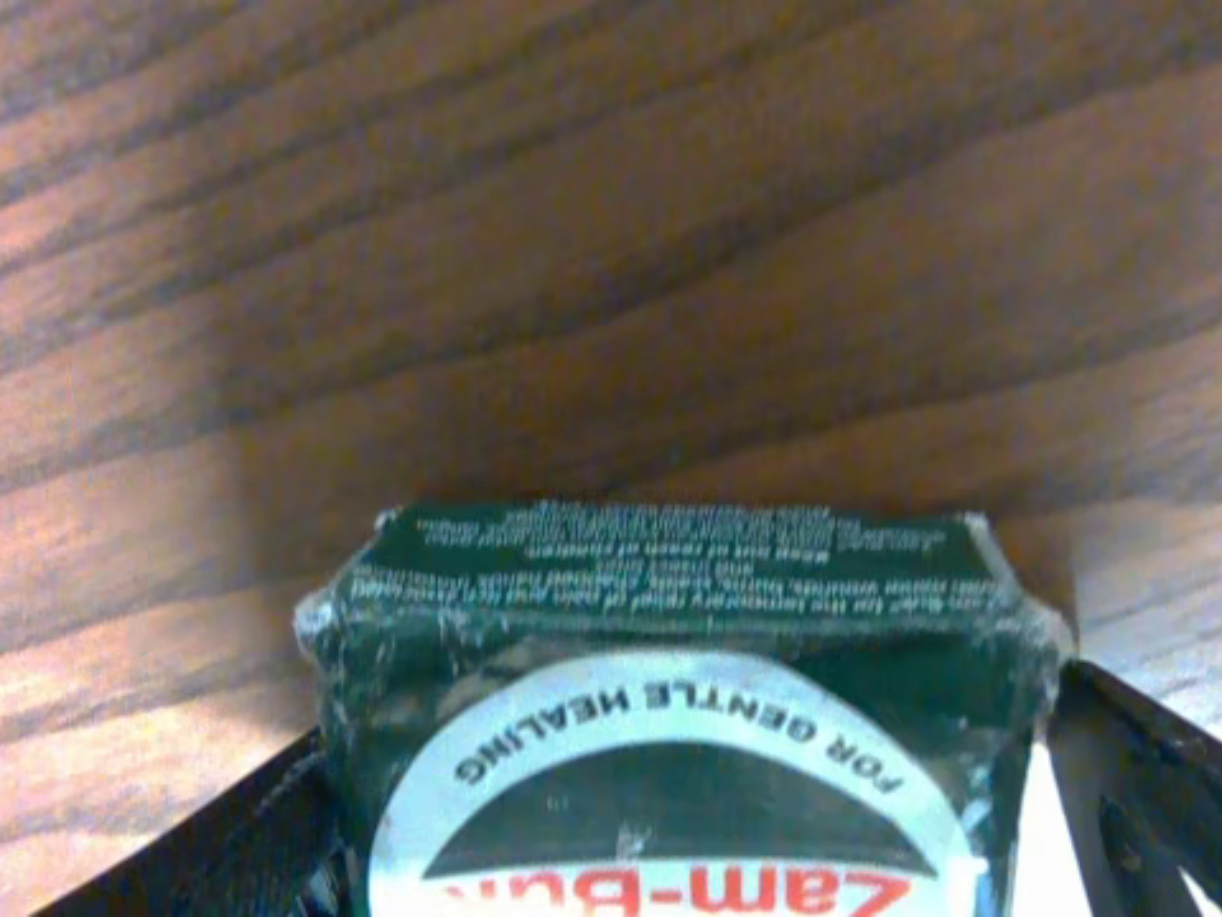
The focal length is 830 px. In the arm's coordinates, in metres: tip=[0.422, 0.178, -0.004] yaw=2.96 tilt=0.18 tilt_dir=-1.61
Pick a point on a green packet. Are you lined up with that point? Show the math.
Green packet: pixel (686, 709)
Going straight down, the gripper lands at: (710, 735)
Offset right in the picture: about -0.002 m
Offset up in the picture: about 0.020 m
Picture right, in the arm's axes = (cos(yaw), sin(yaw)) = (cos(2.96), sin(2.96)) = (-0.984, 0.181)
Picture up, in the arm's axes = (-sin(yaw), cos(yaw)) = (-0.181, -0.984)
Move = offset right * picture right + offset up * picture up = -0.002 * (-0.984, 0.181) + 0.020 * (-0.181, -0.984) = (-0.002, -0.020) m
New position = tip + move = (0.422, 0.178) + (-0.002, -0.020) = (0.420, 0.158) m
Length of the move = sqrt((-0.002)^2 + (-0.020)^2) = 0.02010 m
Lined up (within 0.02 m)? 0.02010 >= 0.02, so no
